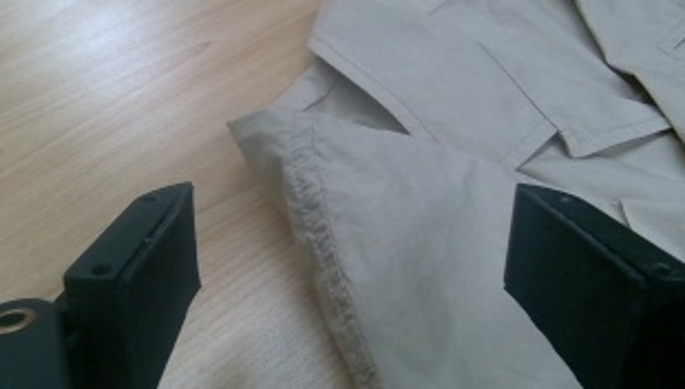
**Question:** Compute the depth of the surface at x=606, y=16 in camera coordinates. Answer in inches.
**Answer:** 8.5

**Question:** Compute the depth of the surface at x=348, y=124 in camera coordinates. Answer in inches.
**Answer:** 5.2

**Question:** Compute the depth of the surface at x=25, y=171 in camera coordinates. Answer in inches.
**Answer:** 6.2

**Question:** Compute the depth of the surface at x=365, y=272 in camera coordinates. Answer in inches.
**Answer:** 4.4

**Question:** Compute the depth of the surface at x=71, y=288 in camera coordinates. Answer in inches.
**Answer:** 2.5

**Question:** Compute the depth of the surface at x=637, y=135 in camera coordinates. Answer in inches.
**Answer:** 6.9

